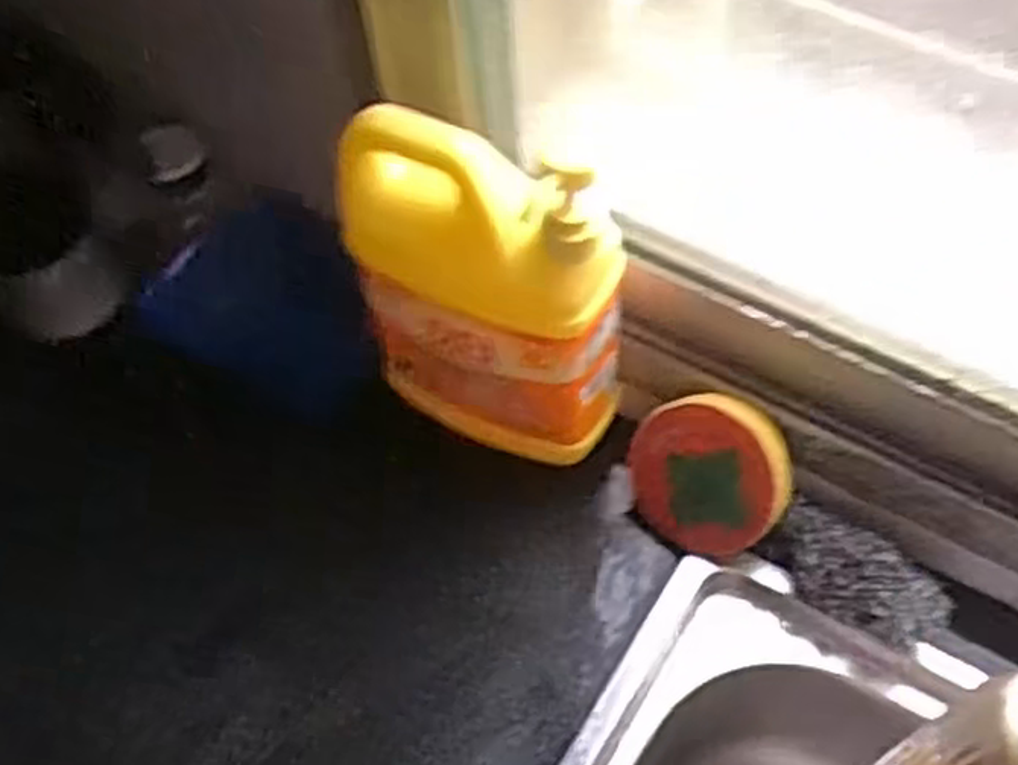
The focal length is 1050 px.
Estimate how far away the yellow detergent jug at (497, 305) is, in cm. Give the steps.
Edges: (475, 132), (475, 441)
Real size ≈ 17.0 cm
Size in the image = 441 - 132 = 309 px
Distance = focal length · real size / size in the image = 1050 · 17.0 / 309 = 57.8 cm
